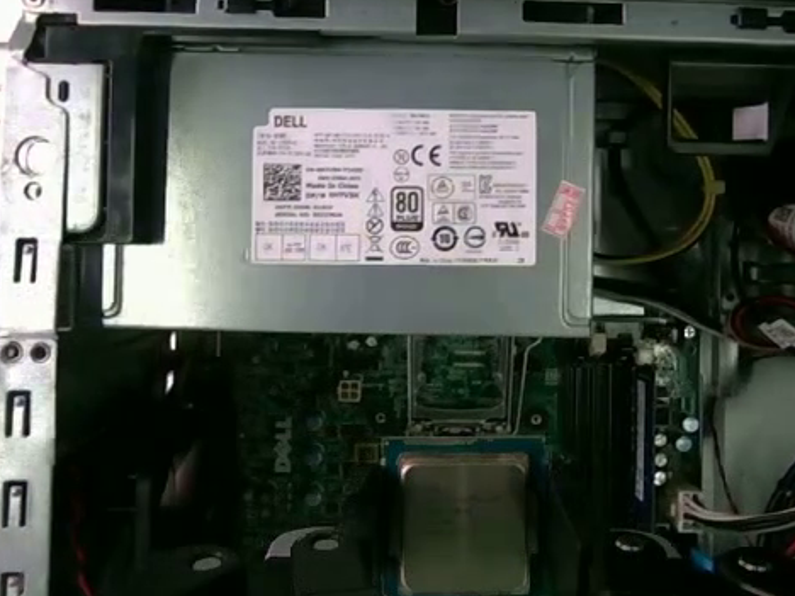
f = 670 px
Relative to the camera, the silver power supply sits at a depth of 0.184m.
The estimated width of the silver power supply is 0.078m.
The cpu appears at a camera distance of 0.150m.
